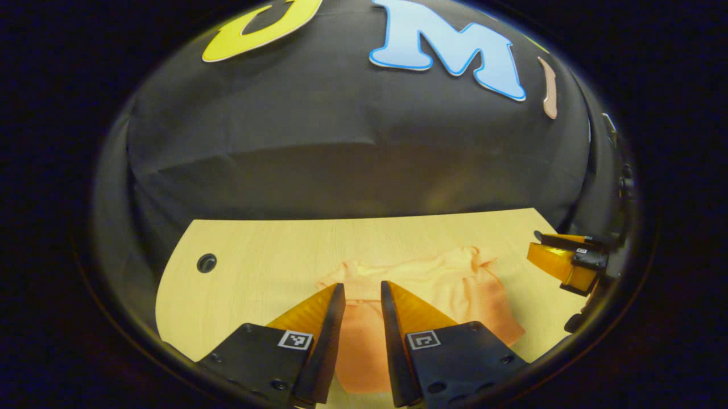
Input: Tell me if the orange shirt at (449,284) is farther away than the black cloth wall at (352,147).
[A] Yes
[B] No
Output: B
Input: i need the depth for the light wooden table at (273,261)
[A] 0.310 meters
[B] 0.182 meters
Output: A
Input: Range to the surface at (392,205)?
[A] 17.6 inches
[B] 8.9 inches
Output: A
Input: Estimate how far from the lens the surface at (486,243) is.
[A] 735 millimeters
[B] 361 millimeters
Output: B
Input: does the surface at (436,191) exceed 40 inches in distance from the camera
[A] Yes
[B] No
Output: B
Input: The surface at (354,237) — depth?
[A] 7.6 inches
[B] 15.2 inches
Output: B
